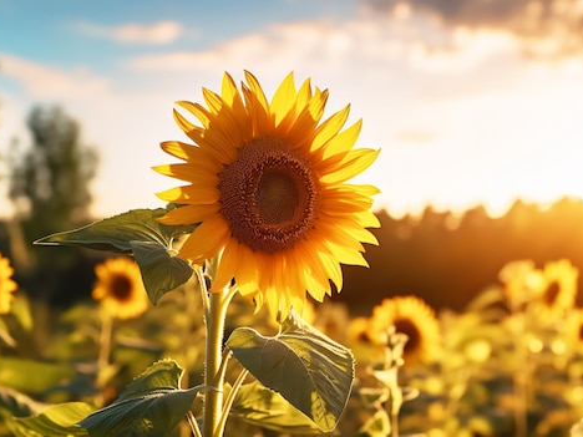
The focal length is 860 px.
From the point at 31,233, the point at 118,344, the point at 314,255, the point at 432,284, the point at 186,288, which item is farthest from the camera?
the point at 31,233

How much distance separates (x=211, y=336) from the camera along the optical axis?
5.61ft

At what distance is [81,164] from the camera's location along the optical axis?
4247 cm

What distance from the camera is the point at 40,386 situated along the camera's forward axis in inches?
116

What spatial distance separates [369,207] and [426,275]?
13877mm

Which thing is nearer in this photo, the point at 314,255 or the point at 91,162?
the point at 314,255

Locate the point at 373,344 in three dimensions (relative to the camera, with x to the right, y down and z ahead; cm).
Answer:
(48, 74, 505)

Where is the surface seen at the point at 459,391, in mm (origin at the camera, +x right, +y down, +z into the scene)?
(787, 814, 4029)

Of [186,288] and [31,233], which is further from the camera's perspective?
[31,233]

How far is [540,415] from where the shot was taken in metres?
5.16

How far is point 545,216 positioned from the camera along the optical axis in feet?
48.1

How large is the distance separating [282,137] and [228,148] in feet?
0.44

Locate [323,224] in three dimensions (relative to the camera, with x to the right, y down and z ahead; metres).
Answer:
(0.07, 0.01, 1.84)

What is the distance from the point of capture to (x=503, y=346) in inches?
244

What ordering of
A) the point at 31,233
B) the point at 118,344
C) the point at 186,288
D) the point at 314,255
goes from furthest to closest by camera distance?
the point at 31,233 → the point at 186,288 → the point at 118,344 → the point at 314,255

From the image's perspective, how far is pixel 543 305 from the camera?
232 inches

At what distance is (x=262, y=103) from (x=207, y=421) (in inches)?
25.6

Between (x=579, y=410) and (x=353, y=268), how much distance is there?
10999 mm

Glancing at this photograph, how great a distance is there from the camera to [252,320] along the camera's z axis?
4.58 meters

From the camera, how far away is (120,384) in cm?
555

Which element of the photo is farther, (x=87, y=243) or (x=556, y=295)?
(x=556, y=295)

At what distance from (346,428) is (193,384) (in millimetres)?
976

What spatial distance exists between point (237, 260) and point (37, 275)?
33.8 meters
